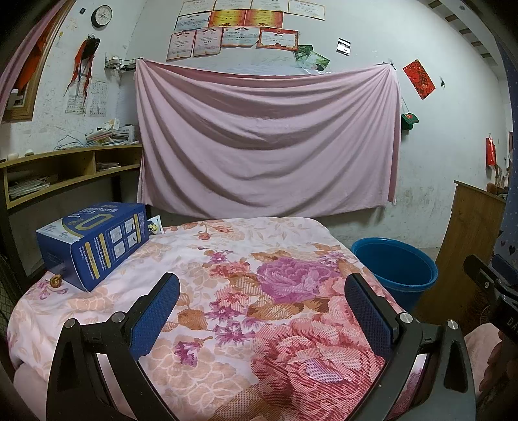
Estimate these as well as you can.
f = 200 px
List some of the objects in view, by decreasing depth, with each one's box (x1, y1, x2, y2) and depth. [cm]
- pink curtain: [136, 60, 401, 218], 113.6 cm
- stack of papers: [96, 162, 121, 171], 79.1 cm
- blue plastic tub: [351, 237, 438, 312], 47.3 cm

